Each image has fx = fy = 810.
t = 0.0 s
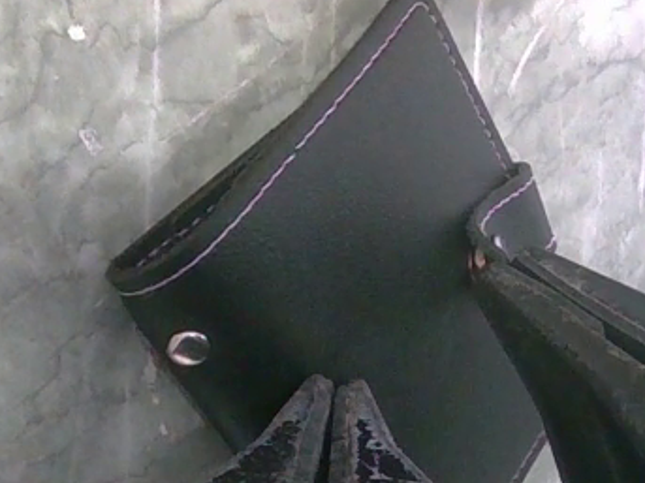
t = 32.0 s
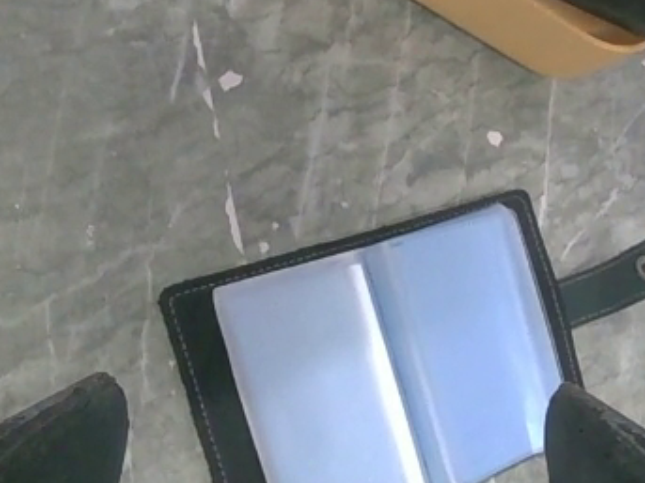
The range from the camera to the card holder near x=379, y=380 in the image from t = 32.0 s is 0.287 metres.
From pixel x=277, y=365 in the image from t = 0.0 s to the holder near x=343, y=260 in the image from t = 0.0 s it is 0.022 metres.
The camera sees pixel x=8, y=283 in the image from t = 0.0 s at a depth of 0.118 metres.
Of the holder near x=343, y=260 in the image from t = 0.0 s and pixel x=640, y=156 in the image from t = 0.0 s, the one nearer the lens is the holder near x=343, y=260 in the image from t = 0.0 s.
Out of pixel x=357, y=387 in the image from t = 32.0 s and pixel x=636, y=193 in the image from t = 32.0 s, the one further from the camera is pixel x=636, y=193 in the image from t = 32.0 s.
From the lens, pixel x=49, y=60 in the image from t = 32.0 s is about 0.272 metres away.
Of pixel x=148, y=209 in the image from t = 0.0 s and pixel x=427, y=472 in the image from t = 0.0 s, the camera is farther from pixel x=427, y=472 in the image from t = 0.0 s.
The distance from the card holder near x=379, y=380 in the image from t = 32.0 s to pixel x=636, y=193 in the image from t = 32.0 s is 0.161 metres.
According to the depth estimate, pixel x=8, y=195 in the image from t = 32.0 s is 0.261 metres from the camera.
